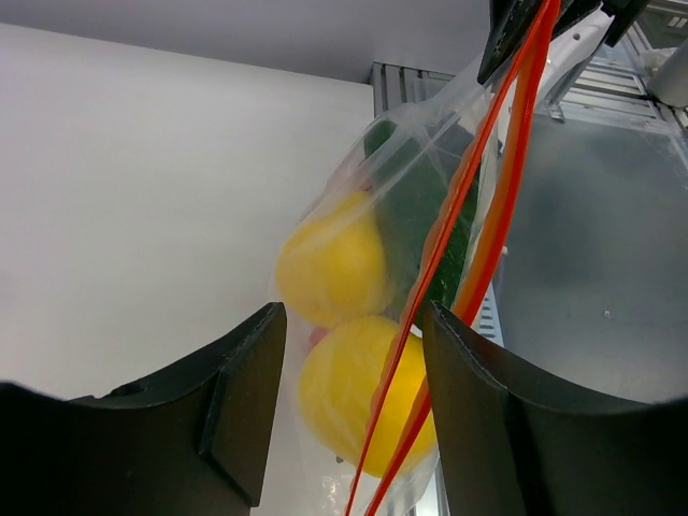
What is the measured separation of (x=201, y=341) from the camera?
0.39 metres

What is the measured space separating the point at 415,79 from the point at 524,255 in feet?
1.08

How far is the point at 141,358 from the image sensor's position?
0.37 m

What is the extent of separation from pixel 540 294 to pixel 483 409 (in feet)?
1.52

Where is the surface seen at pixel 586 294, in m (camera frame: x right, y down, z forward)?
(0.289, 0.043, 0.508)

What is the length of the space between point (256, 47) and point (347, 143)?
8.50 inches

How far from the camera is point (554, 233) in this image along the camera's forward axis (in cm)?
54.9

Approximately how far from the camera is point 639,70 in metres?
0.82

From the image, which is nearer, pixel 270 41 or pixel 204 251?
pixel 204 251

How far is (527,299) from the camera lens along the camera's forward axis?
1.600ft

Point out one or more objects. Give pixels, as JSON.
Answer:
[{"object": "dark green cucumber", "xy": [414, 204]}]

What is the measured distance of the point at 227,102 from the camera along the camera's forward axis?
55.3 centimetres

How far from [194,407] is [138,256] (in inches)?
15.68

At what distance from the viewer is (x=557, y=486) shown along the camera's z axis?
0.183 feet

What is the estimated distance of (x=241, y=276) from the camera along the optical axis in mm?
429

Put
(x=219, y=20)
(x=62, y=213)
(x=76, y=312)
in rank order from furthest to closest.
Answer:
(x=219, y=20) > (x=62, y=213) > (x=76, y=312)

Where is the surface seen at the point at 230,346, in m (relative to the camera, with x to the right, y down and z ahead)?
(-0.029, 0.021, 0.101)

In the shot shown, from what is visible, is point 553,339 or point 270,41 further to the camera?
point 270,41
